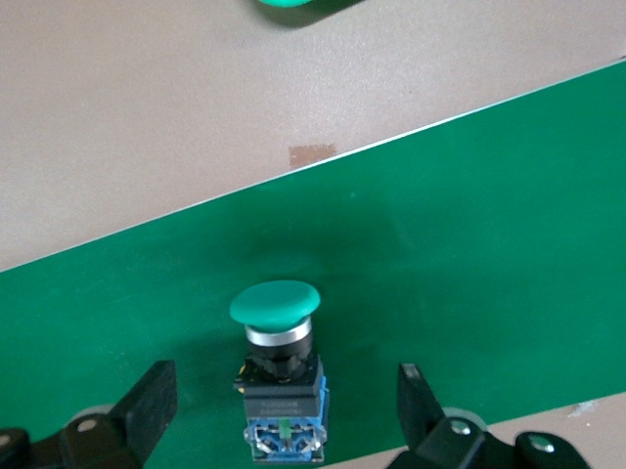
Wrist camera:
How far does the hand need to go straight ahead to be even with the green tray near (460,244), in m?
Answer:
0.010
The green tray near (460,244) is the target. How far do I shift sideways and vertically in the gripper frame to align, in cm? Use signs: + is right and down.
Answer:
7.5, -5.5
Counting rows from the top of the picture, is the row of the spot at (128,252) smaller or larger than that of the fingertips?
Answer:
smaller
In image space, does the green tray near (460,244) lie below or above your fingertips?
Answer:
above
